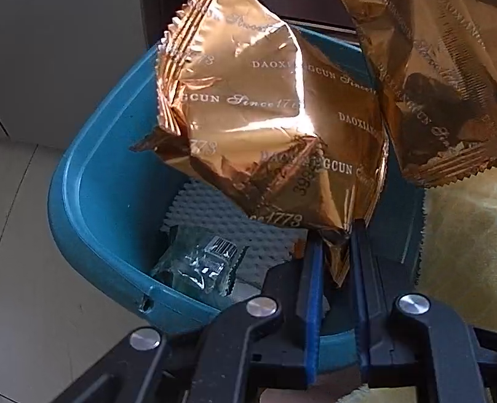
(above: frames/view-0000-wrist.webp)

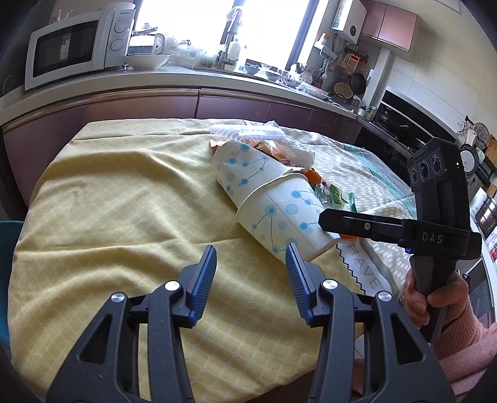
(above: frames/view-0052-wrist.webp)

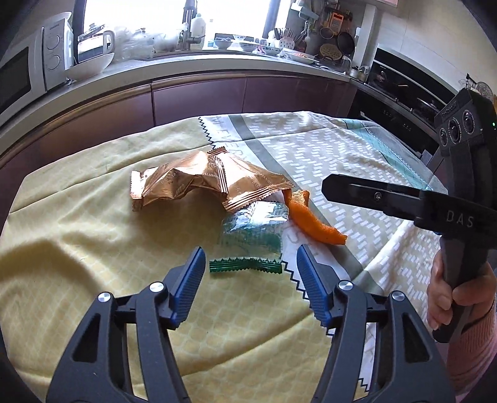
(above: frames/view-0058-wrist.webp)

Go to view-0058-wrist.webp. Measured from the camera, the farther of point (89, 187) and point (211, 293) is point (89, 187).
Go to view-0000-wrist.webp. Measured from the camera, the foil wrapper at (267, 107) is 11 centimetres away.
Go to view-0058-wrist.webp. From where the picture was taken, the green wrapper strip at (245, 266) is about 14 centimetres away.
